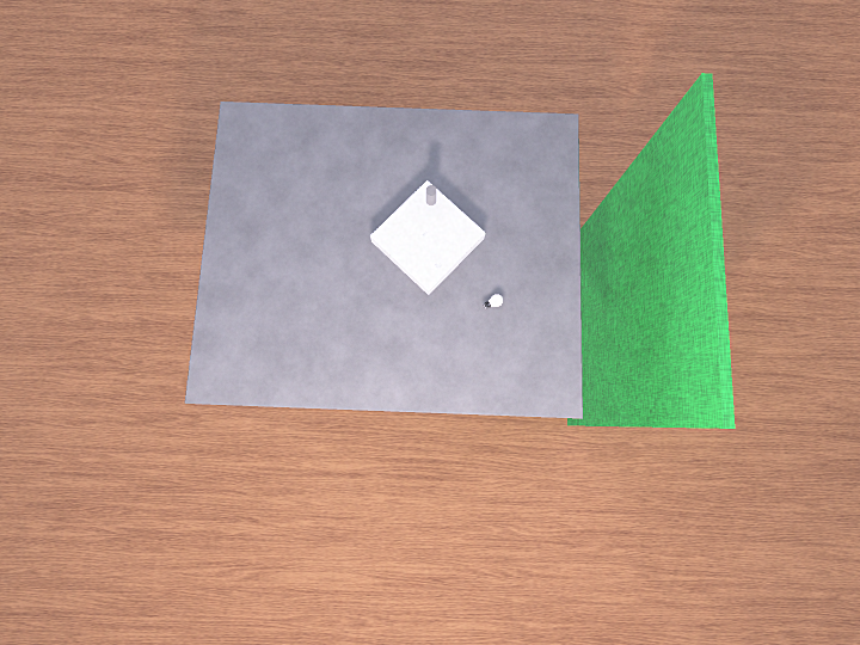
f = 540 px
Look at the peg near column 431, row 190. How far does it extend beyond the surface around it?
1.9 inches.

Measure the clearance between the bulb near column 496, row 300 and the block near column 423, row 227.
3.6 inches.

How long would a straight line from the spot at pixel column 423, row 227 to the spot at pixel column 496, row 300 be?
8.0 inches.

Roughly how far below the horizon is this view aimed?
79°.

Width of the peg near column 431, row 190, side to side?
0.9 inches.

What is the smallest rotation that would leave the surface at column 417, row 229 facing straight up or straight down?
1°.

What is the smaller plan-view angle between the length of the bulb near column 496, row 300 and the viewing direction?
63°.

